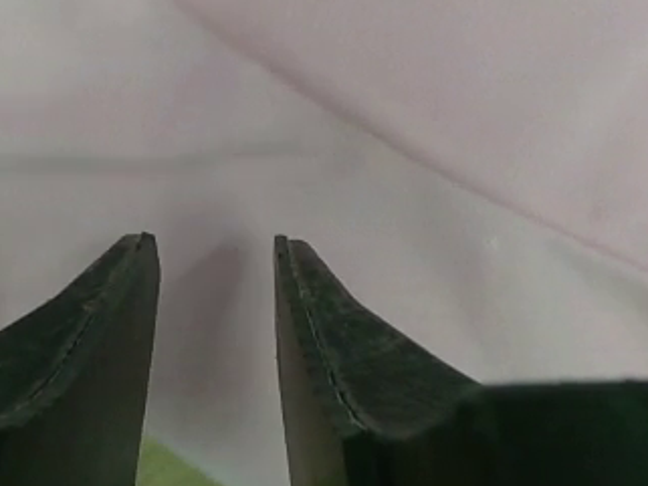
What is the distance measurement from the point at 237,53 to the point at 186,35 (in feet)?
0.04

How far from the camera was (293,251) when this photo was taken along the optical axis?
0.13m

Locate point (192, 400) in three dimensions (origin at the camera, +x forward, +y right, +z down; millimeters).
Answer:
(182, -30, 36)

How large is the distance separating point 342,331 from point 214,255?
0.08m

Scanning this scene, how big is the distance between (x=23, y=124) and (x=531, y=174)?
0.11m

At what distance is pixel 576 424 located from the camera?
3.5 cm

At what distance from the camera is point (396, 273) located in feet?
0.59

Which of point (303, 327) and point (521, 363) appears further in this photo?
point (521, 363)

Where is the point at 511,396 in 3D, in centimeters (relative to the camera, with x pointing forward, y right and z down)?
(3.5, 0.8, 0.6)

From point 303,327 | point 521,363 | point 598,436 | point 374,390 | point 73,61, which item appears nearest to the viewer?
point 598,436

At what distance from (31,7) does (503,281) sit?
0.12m

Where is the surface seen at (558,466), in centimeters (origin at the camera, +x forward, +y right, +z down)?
(3.4, 0.9, 0.9)

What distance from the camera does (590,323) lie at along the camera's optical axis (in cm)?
18.6

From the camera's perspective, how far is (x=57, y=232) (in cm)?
17.3

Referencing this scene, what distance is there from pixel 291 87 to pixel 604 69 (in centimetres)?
6.8

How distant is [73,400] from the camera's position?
7.9cm

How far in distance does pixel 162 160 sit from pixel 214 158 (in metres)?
0.01

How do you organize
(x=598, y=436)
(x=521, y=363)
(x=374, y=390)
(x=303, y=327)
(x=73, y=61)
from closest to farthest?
(x=598, y=436) → (x=374, y=390) → (x=303, y=327) → (x=73, y=61) → (x=521, y=363)

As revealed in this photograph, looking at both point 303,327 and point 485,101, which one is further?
point 485,101

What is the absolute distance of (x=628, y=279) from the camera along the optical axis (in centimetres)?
18.4

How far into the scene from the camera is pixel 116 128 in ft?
0.55

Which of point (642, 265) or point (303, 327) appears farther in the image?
point (642, 265)

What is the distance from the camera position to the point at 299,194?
0.17 m
